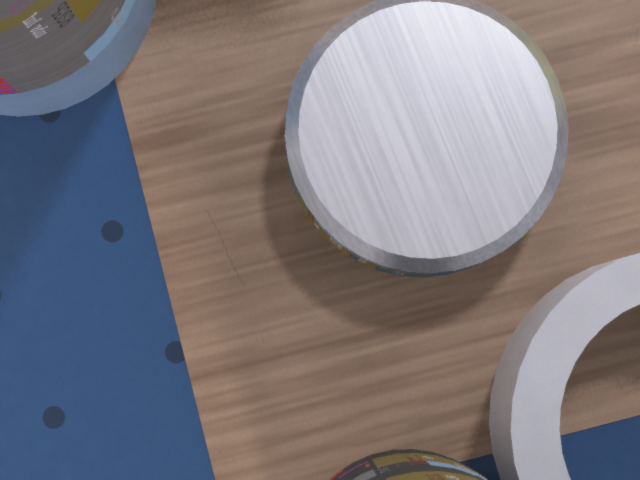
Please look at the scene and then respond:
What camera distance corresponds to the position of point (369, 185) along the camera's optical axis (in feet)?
1.456

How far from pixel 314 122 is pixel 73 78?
0.073 m

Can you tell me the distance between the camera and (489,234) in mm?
443

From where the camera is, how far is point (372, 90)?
446 millimetres

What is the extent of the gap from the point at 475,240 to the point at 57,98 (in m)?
0.135

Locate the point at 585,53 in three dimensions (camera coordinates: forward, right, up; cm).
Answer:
(48.3, 8.5, 6.0)

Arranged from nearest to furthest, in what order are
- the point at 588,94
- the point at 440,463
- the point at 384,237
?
1. the point at 440,463
2. the point at 384,237
3. the point at 588,94

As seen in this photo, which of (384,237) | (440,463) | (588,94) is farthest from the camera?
(588,94)

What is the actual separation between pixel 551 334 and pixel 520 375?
1.5 centimetres

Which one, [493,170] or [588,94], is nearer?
[493,170]

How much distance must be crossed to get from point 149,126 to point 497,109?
0.368 ft

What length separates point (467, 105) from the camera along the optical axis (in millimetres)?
446

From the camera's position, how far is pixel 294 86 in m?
0.449

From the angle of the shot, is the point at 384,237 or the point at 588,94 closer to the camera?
the point at 384,237

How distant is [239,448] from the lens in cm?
47.2

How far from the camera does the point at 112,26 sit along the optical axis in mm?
431

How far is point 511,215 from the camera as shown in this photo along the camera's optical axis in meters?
0.444

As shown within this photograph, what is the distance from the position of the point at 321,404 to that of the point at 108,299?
7.5 centimetres

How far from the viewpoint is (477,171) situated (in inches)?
17.50

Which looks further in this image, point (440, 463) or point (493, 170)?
point (493, 170)

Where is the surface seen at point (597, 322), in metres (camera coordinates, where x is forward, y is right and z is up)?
(0.429, 0.079, -0.024)

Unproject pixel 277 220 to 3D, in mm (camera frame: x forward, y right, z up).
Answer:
(478, -14, 6)

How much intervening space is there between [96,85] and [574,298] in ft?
0.533
